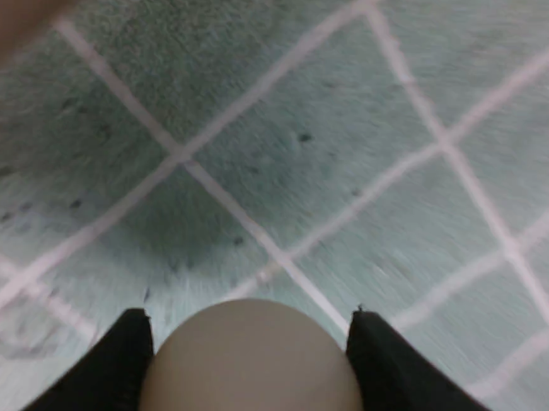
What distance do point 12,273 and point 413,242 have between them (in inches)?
4.15

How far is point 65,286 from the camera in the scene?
0.456ft

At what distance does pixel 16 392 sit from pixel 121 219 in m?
0.058

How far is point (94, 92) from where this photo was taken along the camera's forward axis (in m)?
0.121

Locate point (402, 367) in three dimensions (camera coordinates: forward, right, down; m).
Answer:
(0.092, 0.020, 0.026)

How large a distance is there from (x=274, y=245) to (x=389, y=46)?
5.6 centimetres

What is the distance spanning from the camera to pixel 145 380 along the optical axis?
0.330 ft

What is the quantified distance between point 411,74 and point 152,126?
63 millimetres

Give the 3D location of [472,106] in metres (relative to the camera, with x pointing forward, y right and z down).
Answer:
(0.148, 0.050, -0.025)

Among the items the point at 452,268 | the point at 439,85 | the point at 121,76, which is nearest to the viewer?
the point at 121,76

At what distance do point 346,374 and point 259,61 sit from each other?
0.070 metres

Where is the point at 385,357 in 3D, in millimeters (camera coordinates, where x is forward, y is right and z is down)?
(95, 18, 25)

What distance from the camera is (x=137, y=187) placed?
0.133 meters

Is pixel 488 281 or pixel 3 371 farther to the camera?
pixel 488 281

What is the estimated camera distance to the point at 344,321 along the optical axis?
166mm

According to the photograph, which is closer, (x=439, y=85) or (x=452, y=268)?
(x=439, y=85)

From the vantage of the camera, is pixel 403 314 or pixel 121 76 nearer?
pixel 121 76

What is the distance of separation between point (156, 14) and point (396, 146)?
0.067 m

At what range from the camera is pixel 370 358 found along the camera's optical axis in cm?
9.9

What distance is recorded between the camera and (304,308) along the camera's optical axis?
160 mm

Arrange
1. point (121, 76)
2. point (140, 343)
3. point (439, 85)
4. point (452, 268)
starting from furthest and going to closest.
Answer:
1. point (452, 268)
2. point (439, 85)
3. point (121, 76)
4. point (140, 343)

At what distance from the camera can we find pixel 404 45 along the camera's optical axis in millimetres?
135

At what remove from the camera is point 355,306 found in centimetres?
16.5
